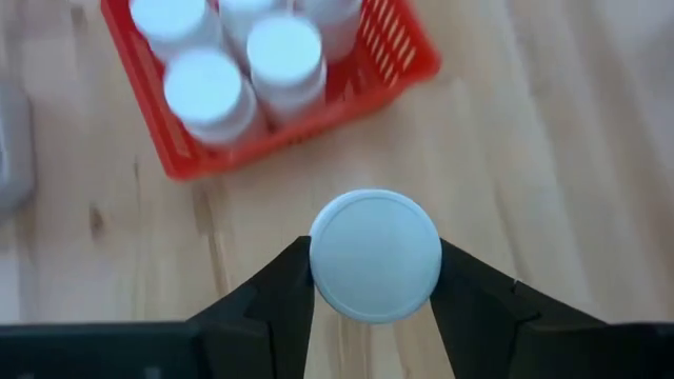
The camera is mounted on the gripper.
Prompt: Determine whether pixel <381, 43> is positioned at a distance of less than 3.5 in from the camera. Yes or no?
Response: no

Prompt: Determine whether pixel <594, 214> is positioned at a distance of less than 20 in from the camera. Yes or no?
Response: yes

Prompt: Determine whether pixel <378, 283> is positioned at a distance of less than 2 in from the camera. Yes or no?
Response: no

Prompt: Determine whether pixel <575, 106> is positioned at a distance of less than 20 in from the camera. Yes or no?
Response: yes

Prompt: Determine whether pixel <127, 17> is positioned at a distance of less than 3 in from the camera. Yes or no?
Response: no

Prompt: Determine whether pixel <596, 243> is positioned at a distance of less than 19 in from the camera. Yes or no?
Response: yes

